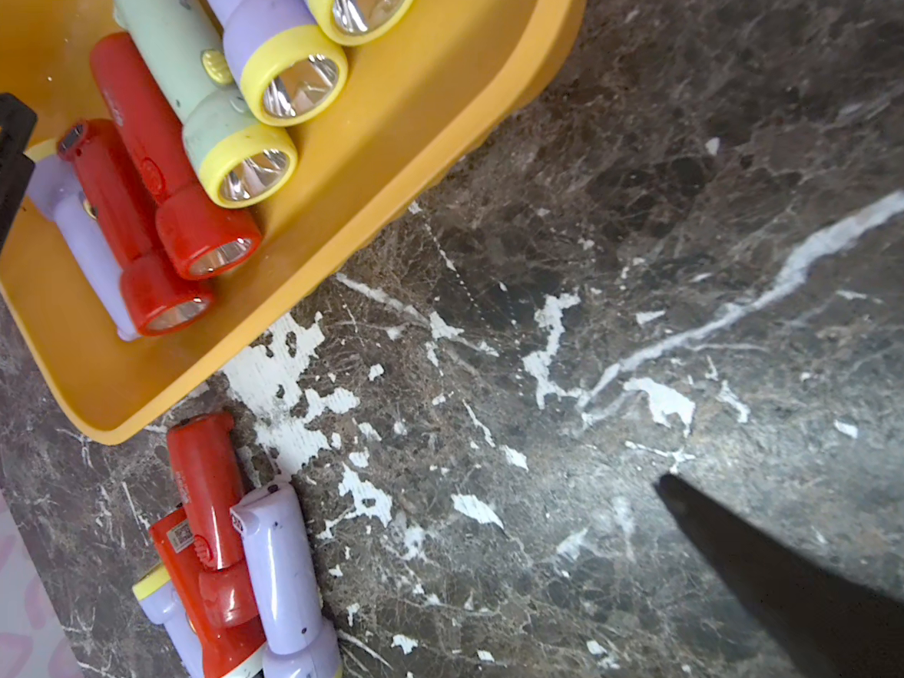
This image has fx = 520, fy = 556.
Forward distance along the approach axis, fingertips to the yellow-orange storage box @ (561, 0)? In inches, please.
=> 2.5 in forward.
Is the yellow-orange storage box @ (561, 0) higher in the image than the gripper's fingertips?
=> Yes.
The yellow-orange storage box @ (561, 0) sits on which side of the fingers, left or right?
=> That's right.
